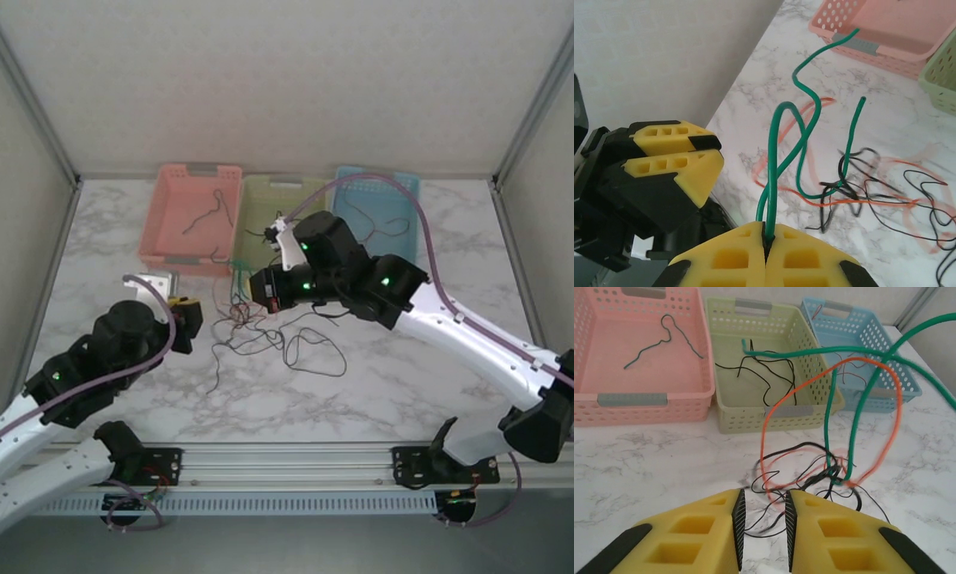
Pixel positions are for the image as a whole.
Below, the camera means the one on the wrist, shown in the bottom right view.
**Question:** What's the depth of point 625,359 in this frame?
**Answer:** 0.423 m.

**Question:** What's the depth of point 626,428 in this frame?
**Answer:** 0.357 m.

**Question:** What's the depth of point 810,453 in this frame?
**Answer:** 0.419 m.

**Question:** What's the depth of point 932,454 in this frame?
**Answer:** 0.499 m.

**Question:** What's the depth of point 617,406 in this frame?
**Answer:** 0.295 m.

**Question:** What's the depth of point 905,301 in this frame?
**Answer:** 0.759 m.

